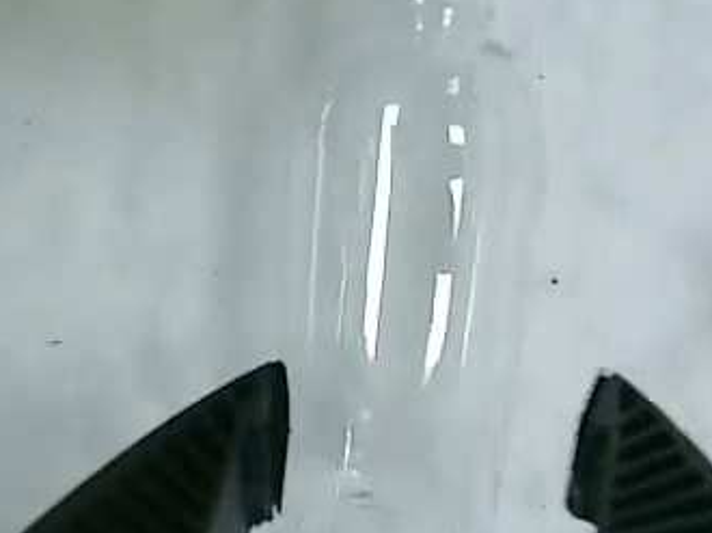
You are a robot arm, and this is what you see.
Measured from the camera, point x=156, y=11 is 18.2 centimetres away.
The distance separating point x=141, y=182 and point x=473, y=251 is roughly 6.7 centimetres.
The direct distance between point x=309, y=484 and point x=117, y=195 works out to 7.4 centimetres.
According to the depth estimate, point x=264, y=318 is 20.0 centimetres from the camera.
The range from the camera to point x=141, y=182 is 19.2 centimetres.
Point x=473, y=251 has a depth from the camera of 19.5 centimetres.
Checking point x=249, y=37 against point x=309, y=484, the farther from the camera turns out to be point x=309, y=484.
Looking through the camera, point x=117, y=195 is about 19.2 centimetres away.
